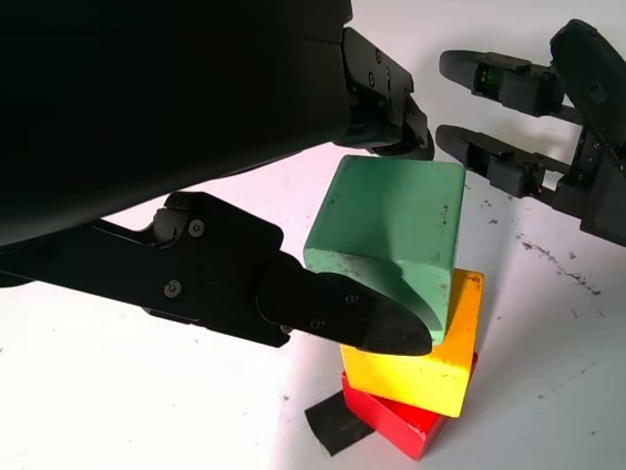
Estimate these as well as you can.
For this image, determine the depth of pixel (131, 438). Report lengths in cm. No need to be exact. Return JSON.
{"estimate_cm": 24}

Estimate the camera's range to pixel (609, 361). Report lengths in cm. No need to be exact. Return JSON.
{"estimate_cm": 24}

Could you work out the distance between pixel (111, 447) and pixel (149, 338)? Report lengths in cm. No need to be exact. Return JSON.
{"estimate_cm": 6}

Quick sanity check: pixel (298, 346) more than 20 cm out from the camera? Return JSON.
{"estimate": true}

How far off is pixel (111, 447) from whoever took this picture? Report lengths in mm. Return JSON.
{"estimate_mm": 243}

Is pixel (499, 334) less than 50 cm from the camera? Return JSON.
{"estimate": true}

